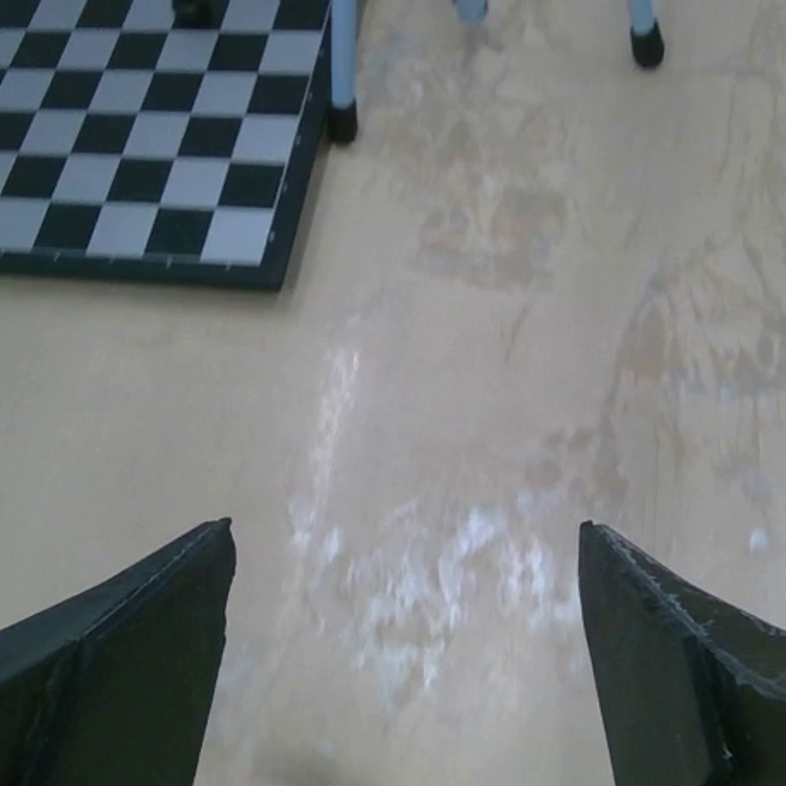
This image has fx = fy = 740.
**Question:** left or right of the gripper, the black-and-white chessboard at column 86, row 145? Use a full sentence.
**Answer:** To bring the tool in line with the black-and-white chessboard at column 86, row 145, nudge it left.

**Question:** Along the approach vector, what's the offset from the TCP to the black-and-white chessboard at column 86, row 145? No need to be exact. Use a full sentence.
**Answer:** The gripper's remaining advance to be level with the black-and-white chessboard at column 86, row 145 is 35 centimetres.

